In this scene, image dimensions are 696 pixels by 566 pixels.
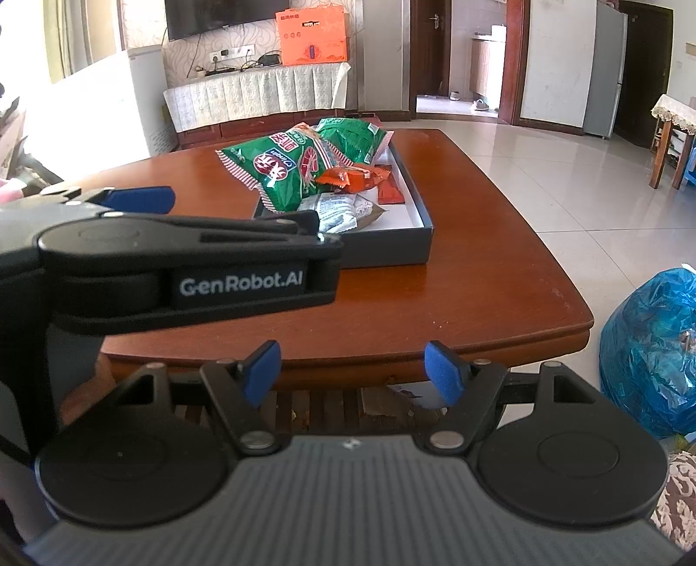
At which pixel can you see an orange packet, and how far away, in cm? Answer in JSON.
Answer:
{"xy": [352, 179], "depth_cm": 30.3}

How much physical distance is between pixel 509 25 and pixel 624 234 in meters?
2.034

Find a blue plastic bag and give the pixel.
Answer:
[652, 348]

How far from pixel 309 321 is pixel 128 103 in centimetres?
201.4

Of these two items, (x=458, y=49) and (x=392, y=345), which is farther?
(x=458, y=49)

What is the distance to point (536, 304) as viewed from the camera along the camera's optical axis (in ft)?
0.792

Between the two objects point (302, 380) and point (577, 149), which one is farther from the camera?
point (577, 149)

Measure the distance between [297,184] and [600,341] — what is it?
0.890m

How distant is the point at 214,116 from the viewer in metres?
1.741

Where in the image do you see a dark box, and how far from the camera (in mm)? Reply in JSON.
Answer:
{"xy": [391, 244], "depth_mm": 268}

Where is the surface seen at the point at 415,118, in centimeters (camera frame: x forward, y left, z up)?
(228.7, -48.3, 116.7)

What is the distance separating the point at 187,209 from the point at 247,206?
9.1 centimetres

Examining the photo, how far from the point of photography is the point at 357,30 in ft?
5.796

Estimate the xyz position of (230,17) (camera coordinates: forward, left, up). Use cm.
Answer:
(157.2, 84.2, 171.0)

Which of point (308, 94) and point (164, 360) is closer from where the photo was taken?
point (164, 360)

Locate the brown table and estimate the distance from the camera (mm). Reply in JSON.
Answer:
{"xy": [478, 279], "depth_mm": 268}

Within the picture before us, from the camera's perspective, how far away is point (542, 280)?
262 mm

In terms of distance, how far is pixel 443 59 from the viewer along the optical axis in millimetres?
2988

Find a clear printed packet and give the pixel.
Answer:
(335, 209)

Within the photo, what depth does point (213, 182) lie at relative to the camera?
0.441 m

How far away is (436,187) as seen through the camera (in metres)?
0.401

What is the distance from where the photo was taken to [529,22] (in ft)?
5.634
